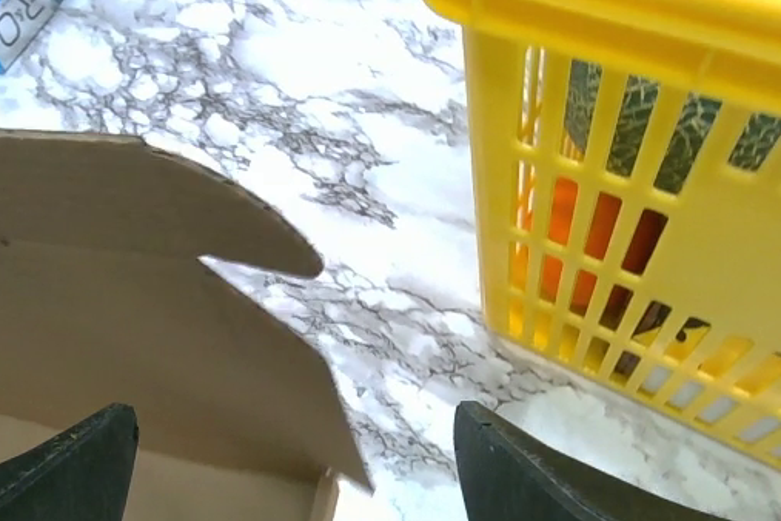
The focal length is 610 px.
- Hey, is the yellow basket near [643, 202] within 7.9 in of your fingertips right now? (Y/N)
- Y
- What distance along the pointing axis separates the jaws from the box near [20, 270]?
- 1.1 in
- How big is the sideways gap from the hand to the box near [20, 270], and which way?
- left by 2.7 in
